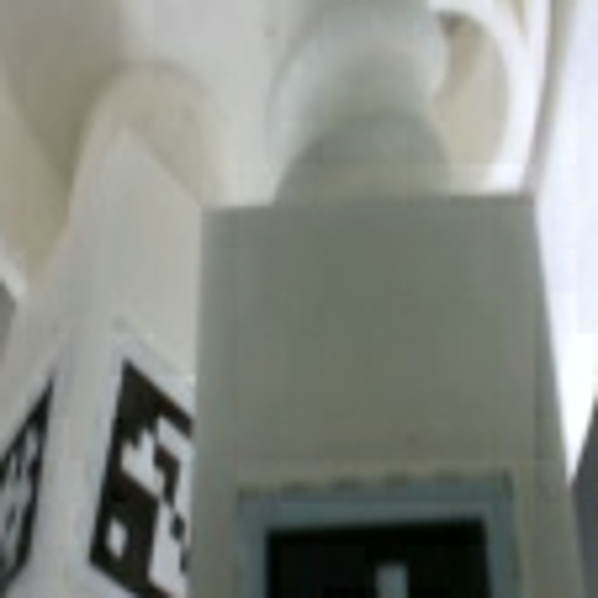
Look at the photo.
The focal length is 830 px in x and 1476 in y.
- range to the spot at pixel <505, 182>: 147 mm
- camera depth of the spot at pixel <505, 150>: 145 mm
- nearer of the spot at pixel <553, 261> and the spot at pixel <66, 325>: the spot at pixel <66, 325>
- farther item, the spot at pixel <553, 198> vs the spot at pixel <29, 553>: the spot at pixel <553, 198>
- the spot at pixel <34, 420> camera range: 136 mm
